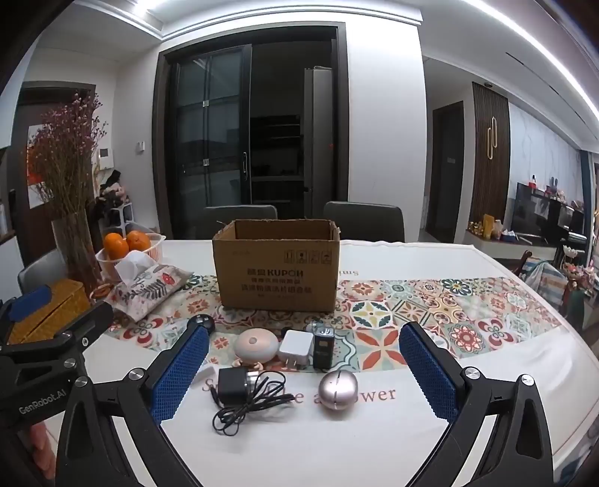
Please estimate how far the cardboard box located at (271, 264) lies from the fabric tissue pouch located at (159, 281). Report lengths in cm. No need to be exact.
28 centimetres
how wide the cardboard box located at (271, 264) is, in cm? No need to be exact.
23 centimetres
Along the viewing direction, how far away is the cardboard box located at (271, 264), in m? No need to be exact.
0.41 metres
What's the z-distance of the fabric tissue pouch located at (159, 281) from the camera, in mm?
452 millimetres
